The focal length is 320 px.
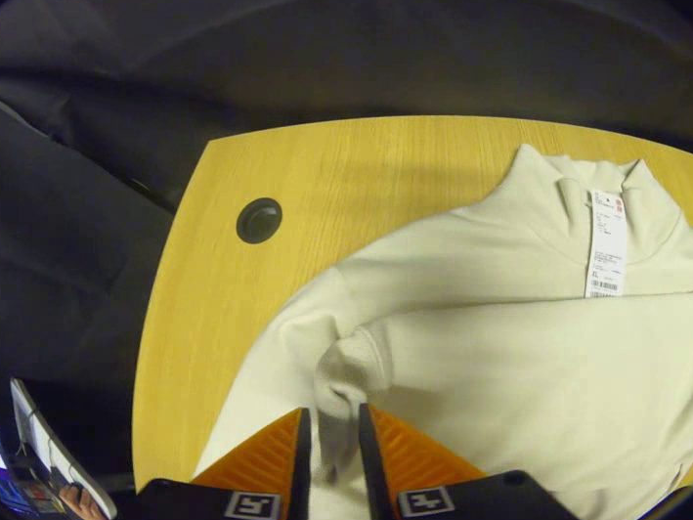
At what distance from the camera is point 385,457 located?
8.8 centimetres

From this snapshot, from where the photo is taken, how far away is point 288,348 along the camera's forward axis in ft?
0.838

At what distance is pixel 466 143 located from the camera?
0.968ft

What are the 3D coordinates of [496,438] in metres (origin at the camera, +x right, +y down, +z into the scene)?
(0.117, 0.152, 0.184)

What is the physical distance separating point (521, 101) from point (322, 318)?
330 millimetres

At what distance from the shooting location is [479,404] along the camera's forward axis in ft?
0.653

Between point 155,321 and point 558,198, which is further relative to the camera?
point 155,321

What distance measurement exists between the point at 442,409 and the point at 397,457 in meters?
0.141

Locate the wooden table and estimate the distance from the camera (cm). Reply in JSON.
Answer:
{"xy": [252, 319], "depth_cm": 30.0}

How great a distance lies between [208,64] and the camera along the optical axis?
10.66 inches

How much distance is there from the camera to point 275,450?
0.092 meters

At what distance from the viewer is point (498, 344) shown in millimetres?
211

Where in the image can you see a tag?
(606,245)

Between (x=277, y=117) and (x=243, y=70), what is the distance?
0.334ft

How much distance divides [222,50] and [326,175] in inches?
8.22

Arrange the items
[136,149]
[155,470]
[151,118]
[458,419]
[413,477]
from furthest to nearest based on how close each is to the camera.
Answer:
[136,149] > [151,118] > [155,470] > [458,419] > [413,477]

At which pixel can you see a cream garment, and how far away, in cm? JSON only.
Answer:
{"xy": [536, 340], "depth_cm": 20.4}

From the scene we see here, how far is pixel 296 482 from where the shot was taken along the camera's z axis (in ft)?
0.240

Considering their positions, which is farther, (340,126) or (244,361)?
(340,126)

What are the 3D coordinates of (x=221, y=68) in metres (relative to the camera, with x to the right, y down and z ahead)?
(-0.142, -0.256, 0.282)
